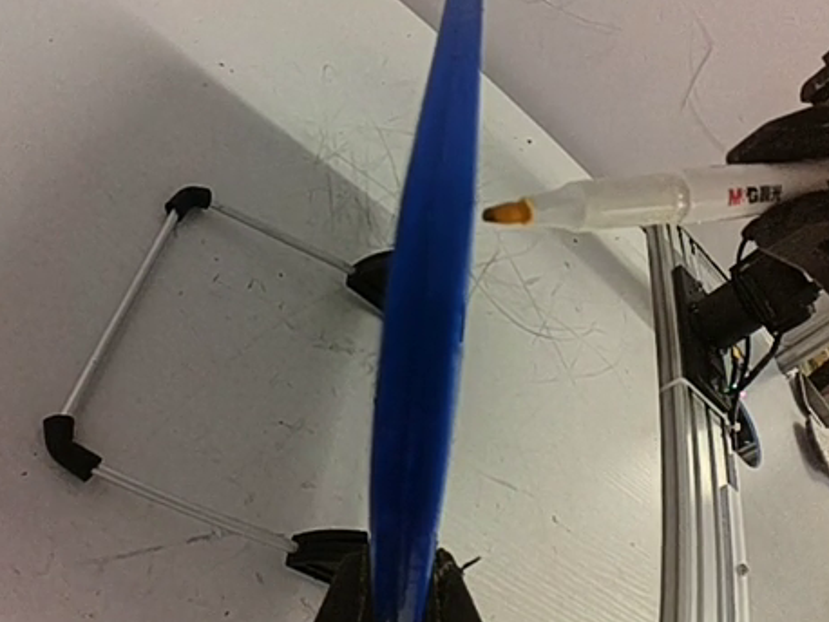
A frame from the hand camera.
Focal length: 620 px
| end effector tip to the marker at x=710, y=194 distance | 3.2 inches. |
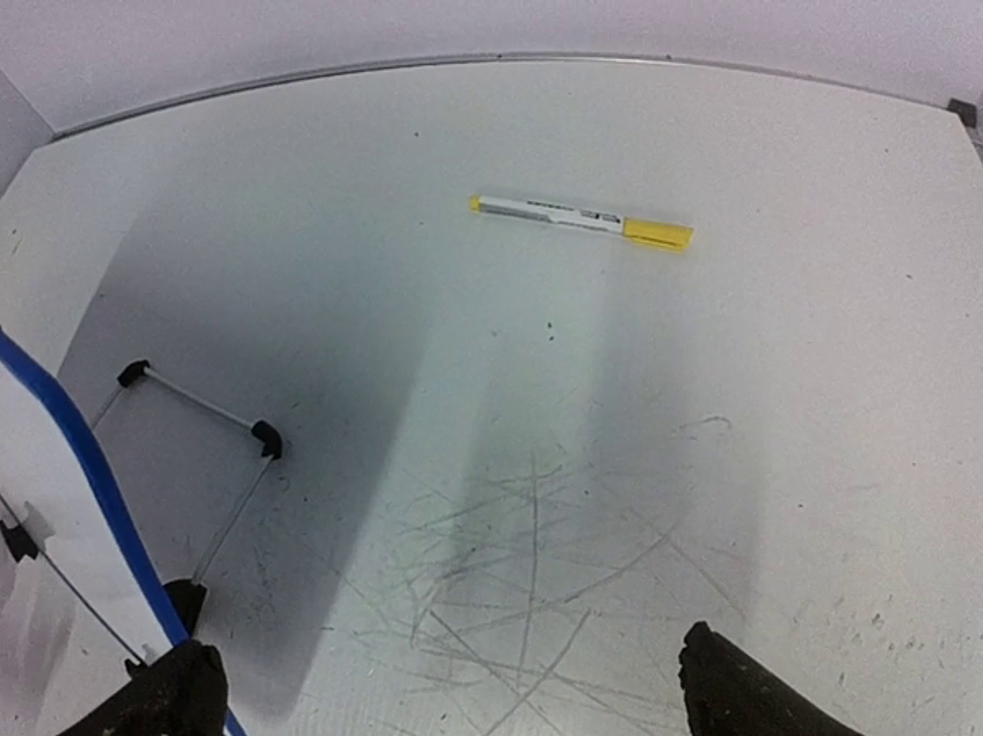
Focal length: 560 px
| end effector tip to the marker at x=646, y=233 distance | 11.4 inches. |
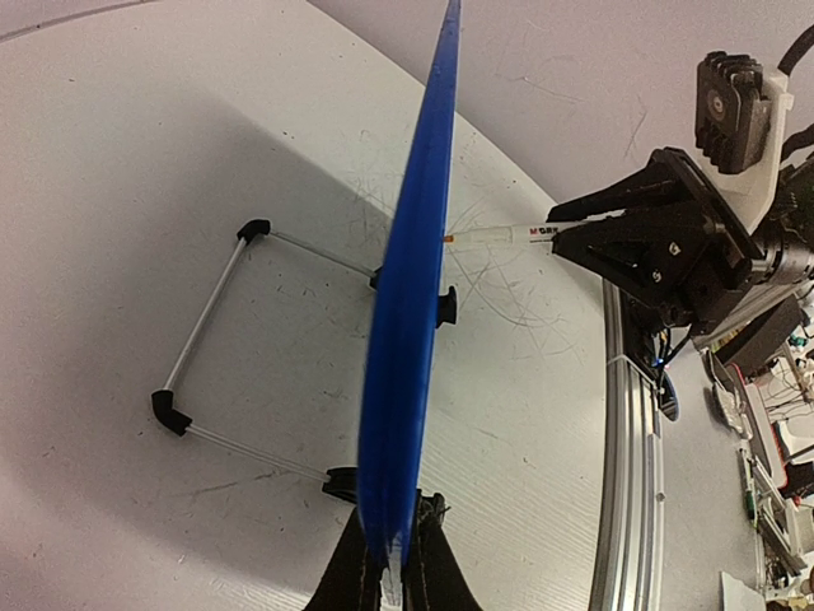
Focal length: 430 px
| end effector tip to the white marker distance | 6.5 inches. |
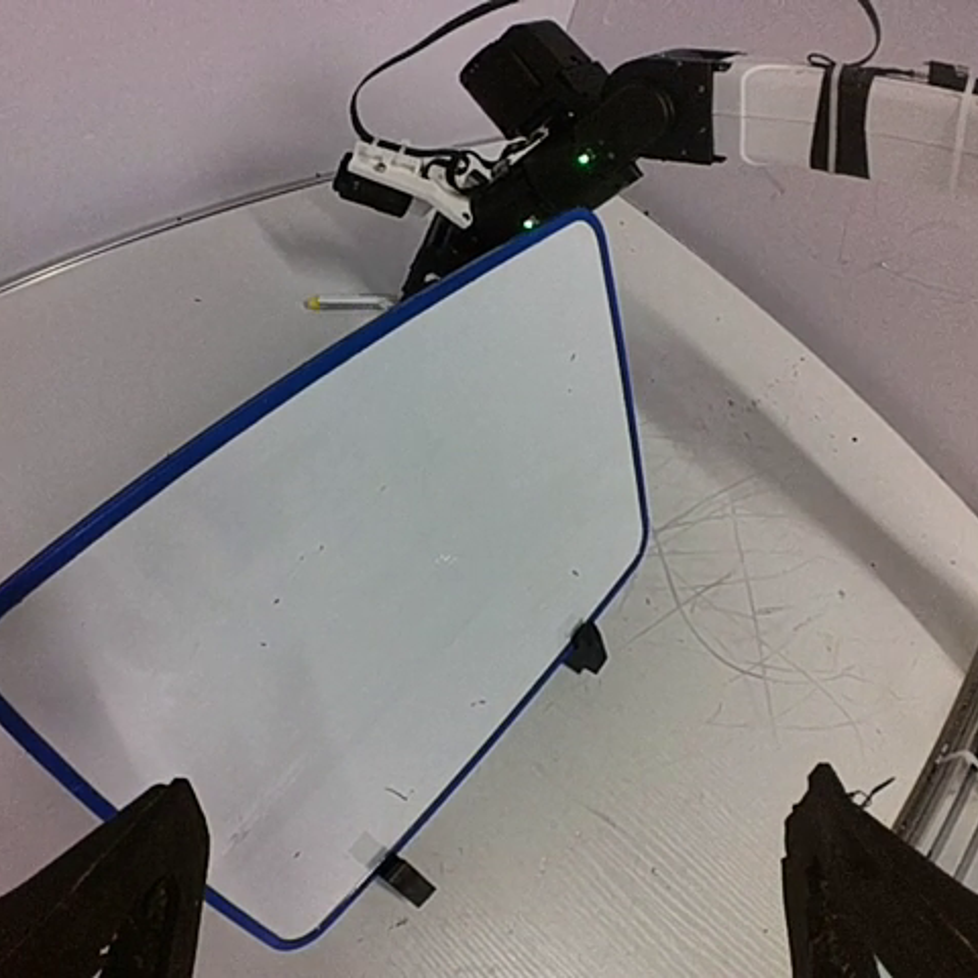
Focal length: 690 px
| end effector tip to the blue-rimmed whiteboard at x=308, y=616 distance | 5.8 inches. |
